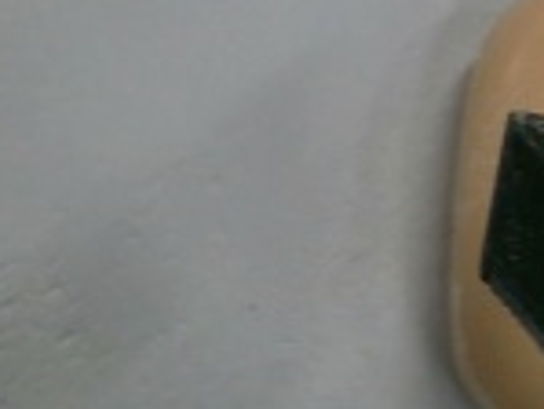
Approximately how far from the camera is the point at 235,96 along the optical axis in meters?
0.164

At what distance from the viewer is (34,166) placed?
15.1 cm

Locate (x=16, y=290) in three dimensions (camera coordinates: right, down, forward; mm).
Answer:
(-48, 16, 143)

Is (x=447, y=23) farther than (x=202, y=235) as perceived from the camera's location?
Yes

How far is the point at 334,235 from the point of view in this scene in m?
0.160

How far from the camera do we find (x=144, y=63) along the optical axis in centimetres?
16.2

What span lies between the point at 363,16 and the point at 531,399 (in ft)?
0.279

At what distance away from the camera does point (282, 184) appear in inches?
6.33

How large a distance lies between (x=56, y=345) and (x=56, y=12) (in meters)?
0.070

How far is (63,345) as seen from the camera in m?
0.142

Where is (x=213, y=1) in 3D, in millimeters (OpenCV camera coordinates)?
(-13, -44, 170)

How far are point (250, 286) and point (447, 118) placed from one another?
0.056m

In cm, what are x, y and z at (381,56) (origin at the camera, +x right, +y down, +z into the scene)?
(2.3, -3.2, 17.4)

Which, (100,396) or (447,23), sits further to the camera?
(447,23)

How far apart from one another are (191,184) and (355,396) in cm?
5.0

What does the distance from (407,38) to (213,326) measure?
0.076 meters

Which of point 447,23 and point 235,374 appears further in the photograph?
point 447,23

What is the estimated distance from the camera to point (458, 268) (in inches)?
6.00

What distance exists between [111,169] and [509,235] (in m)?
0.080

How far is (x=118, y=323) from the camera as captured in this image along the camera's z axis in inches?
5.73

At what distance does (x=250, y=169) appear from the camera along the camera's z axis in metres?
0.160
